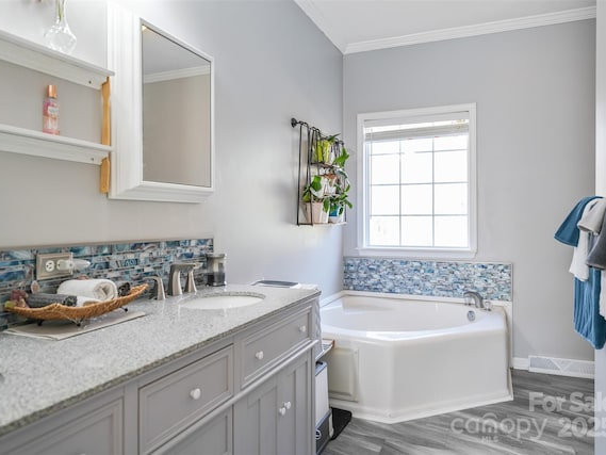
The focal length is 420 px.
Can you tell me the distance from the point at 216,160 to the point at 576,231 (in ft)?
5.96

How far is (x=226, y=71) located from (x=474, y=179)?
7.70 feet

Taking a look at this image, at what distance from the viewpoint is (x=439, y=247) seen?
3.70m

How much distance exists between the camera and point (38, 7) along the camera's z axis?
1230mm

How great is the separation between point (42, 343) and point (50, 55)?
0.79 metres

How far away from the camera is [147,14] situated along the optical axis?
165cm

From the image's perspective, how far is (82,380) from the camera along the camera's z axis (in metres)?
0.79

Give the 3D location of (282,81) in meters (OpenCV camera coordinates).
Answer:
(-0.13, -0.97, 2.79)

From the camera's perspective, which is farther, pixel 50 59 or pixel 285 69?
pixel 285 69

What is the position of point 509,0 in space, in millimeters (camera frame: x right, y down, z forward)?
(1521, -1671, 3115)

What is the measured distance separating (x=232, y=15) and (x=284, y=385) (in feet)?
6.08

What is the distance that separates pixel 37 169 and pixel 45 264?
28 centimetres

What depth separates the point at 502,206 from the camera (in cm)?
350

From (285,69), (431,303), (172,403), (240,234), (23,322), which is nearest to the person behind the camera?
(172,403)

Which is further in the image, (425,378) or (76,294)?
(425,378)

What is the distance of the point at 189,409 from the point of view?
1.05 metres

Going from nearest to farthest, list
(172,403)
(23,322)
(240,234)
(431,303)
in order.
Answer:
(172,403)
(23,322)
(240,234)
(431,303)

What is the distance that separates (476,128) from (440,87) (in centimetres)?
48

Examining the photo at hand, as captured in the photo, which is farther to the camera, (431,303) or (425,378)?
(431,303)

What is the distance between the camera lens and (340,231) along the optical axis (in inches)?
153

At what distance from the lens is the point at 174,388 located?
100 cm

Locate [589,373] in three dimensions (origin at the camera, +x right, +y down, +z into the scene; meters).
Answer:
(2.17, 1.11, 3.21)

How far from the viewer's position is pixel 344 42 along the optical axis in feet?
12.5
